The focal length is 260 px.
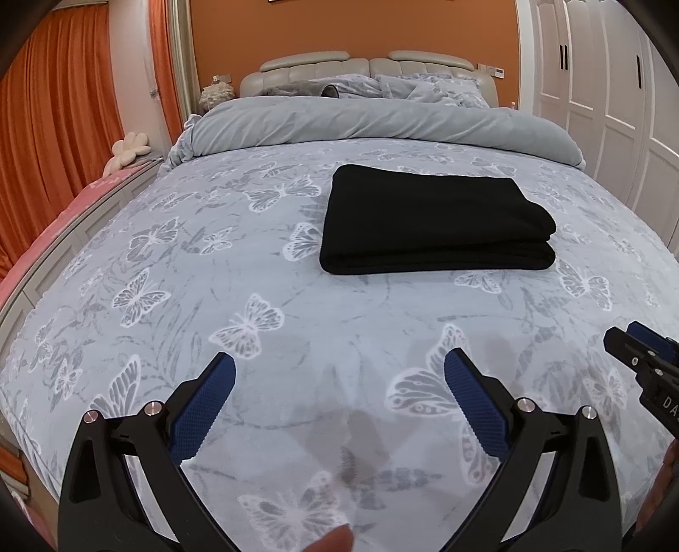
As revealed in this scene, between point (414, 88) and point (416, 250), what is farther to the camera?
point (414, 88)

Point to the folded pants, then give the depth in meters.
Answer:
[437, 225], 0.279 meters

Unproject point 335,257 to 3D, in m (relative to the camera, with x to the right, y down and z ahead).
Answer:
(-0.002, -0.019, 0.279)

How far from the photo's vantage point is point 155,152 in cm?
158.1

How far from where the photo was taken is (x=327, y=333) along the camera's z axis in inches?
9.15

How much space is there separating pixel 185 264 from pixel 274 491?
1.036 feet

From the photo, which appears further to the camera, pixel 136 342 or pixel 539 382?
pixel 136 342

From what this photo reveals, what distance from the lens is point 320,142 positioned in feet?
2.748

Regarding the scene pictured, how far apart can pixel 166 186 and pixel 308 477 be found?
0.883m

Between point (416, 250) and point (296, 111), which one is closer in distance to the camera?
point (416, 250)

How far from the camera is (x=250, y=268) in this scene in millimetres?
312

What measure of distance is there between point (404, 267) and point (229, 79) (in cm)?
230.7

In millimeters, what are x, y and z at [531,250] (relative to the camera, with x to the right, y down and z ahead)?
(243, -32, 261)

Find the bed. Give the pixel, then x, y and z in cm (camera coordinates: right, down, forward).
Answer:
[212, 297], at (-14.4, 2.5, 27.8)

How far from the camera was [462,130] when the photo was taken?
741 mm

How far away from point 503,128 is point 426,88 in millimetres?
532

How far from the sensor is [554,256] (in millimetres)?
259

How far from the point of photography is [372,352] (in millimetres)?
213

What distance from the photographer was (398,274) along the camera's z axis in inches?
11.17
